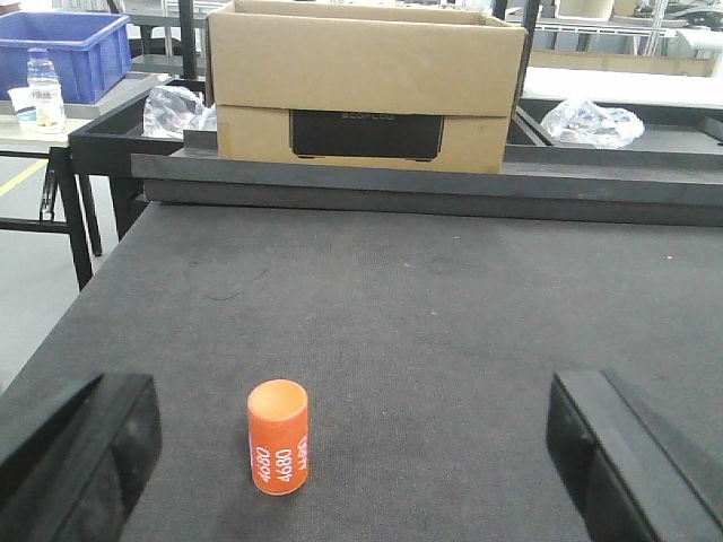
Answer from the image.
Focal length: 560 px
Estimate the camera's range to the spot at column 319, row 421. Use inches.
About 20.0 inches.
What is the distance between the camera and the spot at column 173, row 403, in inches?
I'd say 20.5 inches.
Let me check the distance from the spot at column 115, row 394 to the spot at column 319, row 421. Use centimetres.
approx 43.1 centimetres
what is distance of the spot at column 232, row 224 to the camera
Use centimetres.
About 85.0 centimetres from the camera.
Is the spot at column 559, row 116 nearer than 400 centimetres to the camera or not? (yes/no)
Yes
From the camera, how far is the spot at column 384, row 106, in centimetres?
It's 84.9 centimetres away.
